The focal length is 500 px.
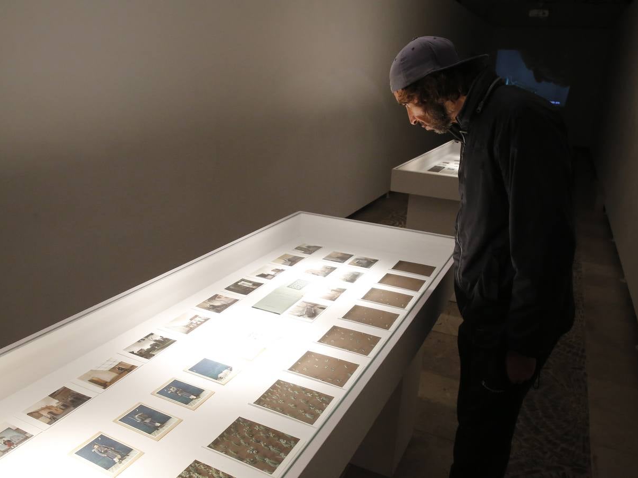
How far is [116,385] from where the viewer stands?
126cm

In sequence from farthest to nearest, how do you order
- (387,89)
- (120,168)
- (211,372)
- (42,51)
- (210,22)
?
1. (387,89)
2. (210,22)
3. (120,168)
4. (42,51)
5. (211,372)

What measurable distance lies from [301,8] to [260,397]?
382 cm

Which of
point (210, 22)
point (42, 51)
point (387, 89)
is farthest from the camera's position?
point (387, 89)

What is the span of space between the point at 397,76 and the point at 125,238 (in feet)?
6.22

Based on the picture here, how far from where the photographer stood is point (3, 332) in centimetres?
222

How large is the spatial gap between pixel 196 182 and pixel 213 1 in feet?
3.83

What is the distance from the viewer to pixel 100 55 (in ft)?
8.06

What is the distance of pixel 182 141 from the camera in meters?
3.08

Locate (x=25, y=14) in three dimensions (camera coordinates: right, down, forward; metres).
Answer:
(-1.25, -0.95, 2.09)

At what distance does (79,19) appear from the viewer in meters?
2.32

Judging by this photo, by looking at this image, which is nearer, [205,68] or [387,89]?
[205,68]

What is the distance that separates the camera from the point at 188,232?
10.7 feet

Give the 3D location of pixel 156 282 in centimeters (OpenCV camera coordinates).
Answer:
(-53, 14, 160)

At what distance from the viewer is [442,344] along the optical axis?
334 centimetres

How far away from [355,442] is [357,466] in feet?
3.84

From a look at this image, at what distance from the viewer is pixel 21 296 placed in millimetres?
2258

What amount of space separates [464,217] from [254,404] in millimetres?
855

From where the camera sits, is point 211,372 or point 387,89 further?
point 387,89

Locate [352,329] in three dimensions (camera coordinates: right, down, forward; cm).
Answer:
(10, 29, 157)

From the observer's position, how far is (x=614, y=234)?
555 cm

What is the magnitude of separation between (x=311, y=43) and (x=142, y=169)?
2413mm

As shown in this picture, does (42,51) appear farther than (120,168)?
No
